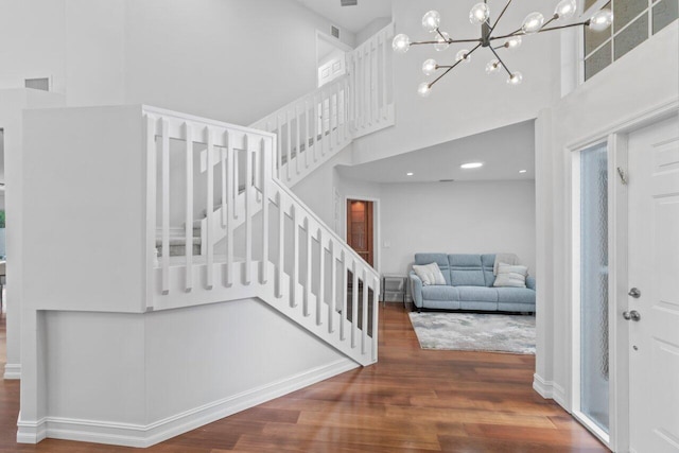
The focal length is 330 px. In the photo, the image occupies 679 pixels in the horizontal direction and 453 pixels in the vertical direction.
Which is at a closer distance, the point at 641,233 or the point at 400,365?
the point at 641,233

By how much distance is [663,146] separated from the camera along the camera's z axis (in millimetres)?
1779

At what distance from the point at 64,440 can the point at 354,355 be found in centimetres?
223

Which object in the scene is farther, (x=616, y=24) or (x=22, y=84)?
(x=22, y=84)

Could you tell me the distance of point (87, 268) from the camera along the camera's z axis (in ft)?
6.82

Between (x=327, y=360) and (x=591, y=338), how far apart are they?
210 centimetres

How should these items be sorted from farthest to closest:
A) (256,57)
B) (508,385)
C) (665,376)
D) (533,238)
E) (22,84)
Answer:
(533,238)
(256,57)
(22,84)
(508,385)
(665,376)

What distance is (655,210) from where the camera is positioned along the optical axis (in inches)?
71.8

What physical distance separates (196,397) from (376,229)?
192 inches

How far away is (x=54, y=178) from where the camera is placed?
2.10 meters

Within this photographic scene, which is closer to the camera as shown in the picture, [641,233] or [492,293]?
[641,233]

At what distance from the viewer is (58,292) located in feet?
6.86

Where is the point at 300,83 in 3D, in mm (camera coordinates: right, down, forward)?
(-635, -2349, 5438)

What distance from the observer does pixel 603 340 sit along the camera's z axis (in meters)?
2.24

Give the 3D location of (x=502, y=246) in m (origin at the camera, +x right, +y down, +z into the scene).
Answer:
(3.11, 0.39, 6.34)

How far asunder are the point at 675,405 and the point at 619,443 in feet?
1.64

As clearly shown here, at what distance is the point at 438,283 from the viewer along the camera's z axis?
5.80 m

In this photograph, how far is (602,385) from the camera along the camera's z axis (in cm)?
224

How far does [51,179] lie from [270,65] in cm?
372

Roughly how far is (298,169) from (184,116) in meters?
2.19

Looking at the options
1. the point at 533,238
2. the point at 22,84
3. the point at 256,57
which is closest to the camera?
the point at 22,84

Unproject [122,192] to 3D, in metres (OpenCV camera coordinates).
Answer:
(-1.34, -0.21, 2.05)

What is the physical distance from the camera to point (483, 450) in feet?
6.73
